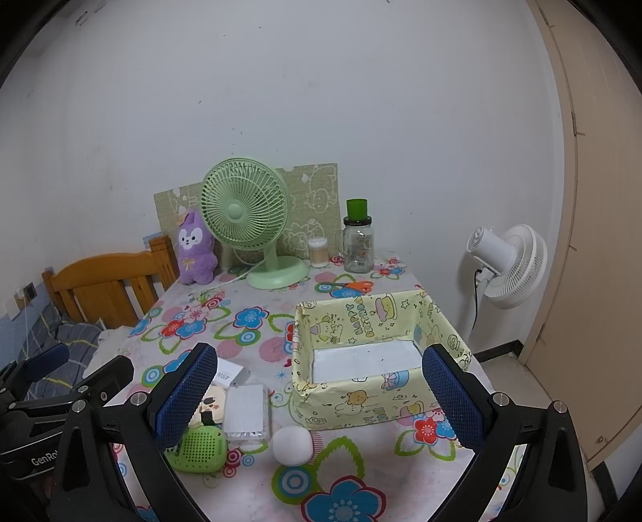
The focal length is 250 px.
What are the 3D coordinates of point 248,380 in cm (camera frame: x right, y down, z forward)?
(-11.0, 16.2, 34.8)

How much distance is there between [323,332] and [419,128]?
0.658m

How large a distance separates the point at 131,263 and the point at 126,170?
1.083 feet

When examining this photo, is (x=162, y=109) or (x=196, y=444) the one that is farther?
(x=162, y=109)

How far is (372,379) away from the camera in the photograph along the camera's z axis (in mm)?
216

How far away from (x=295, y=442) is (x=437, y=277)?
30.53 inches

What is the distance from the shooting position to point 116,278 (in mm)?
719

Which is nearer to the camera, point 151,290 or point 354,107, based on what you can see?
point 354,107

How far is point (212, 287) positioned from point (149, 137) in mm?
543

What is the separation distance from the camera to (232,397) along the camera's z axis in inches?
11.14

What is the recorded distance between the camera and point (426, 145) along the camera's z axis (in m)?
0.636

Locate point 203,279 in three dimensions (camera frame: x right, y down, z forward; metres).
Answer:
(-0.335, 0.013, 0.663)

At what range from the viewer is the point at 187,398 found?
7.7 centimetres

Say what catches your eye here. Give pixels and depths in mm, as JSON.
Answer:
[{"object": "ball", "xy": [293, 439], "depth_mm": 238}]

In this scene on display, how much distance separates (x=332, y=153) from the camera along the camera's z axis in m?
0.643

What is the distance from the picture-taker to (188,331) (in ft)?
1.534

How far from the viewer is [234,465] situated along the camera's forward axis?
0.710 ft

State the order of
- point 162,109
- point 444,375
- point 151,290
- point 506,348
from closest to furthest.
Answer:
point 444,375, point 162,109, point 151,290, point 506,348
